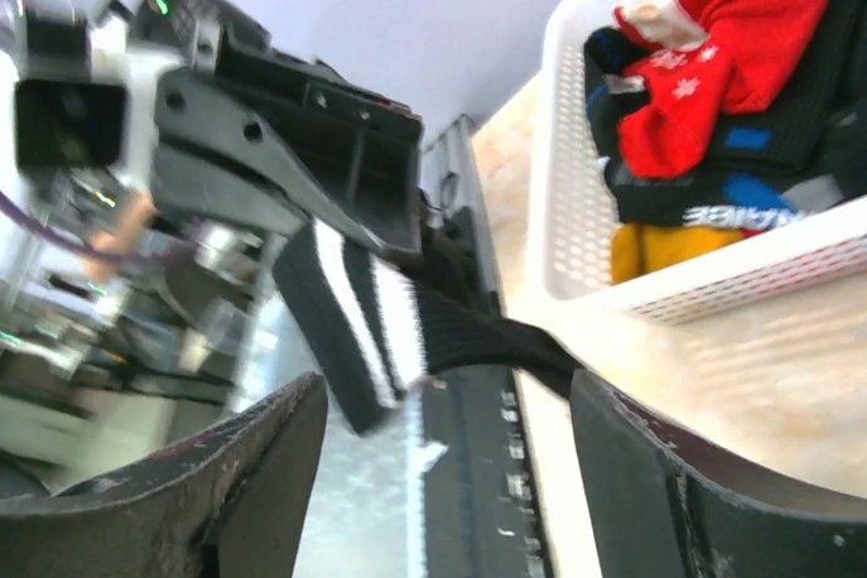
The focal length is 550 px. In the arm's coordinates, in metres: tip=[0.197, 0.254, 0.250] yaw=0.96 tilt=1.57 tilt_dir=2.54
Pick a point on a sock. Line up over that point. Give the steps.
Sock: pixel (390, 333)
Spot straight below the gripper: (771, 558)
Gap right in the image ≈ -0.015 m
Gap up in the image ≈ 0.019 m
Image right, in the arm's axes = (cos(yaw), sin(yaw)) = (cos(0.96), sin(0.96)) = (0.574, 0.819)
Image up, in the arm's axes = (-sin(yaw), cos(yaw)) = (-0.819, 0.574)
Move = gap right × image right + gap up × image up = -0.015 × (0.574, 0.819) + 0.019 × (-0.819, 0.574) = (-0.024, -0.001) m
Goal = tip + move = (0.197, 0.254) + (-0.024, -0.001) = (0.173, 0.253) m
Length of the move = √((-0.024)² + (-0.001)²) = 0.024 m
Already lined up (within 0.02 m)? 0.024 ≥ 0.02, so no
